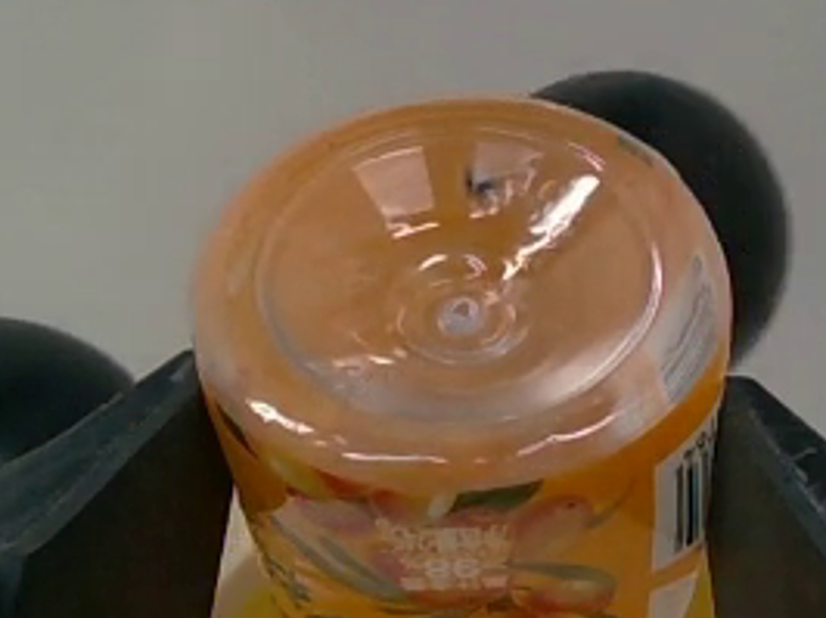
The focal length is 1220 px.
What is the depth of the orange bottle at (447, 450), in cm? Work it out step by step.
Actual size ≈ 5.1 cm
Endpoints: (248, 514), (724, 362)
Size in the image = √((724 - 248)² + (514 - 362)²) = 500 px
Distance from the camera = focal length × actual size / size in the image = 1220 × 5.1 / 500 = 12.4 cm
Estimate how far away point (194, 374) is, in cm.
13.7
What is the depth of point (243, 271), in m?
0.13
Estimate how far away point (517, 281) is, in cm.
12.6
